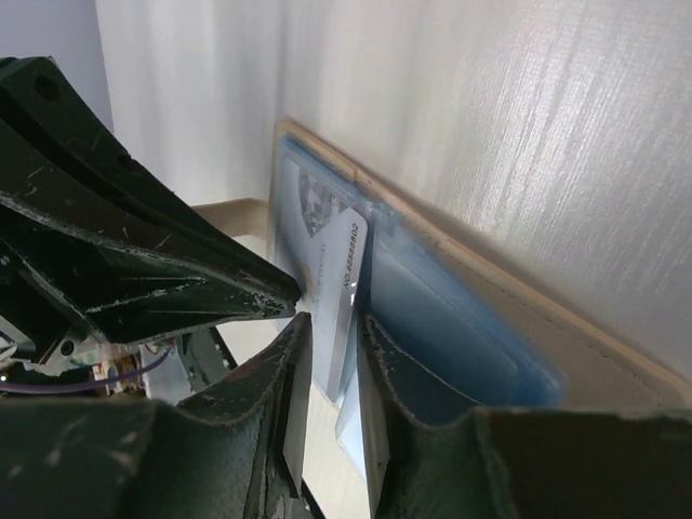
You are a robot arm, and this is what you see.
(1) depth from camera for the surface at (494, 366)
(in cm)
Solution: That's 10.2 cm.
(2) Depth of the surface at (361, 231) from the viewer? (in cm)
Solution: About 13.5 cm from the camera.
(3) What's the camera's distance to the surface at (596, 87)? (in cm)
Solution: It's 7.5 cm away.
(4) How far does the camera sit from the surface at (534, 194)? (in cm)
Solution: Around 8.9 cm.
(5) From this vantage point, how far off is the surface at (641, 28)? (in cm)
Solution: It's roughly 6.8 cm from the lens.
(6) Let me know the depth of the surface at (101, 342). (in cm)
Solution: 17.8 cm.
(7) If you stretched a string from the surface at (534, 194) straight to the surface at (361, 231), how long would it be? (in cm)
Solution: Looks like 5.7 cm.
(8) Distance of the surface at (164, 317) from the lens? (in cm)
Solution: Roughly 17.9 cm.
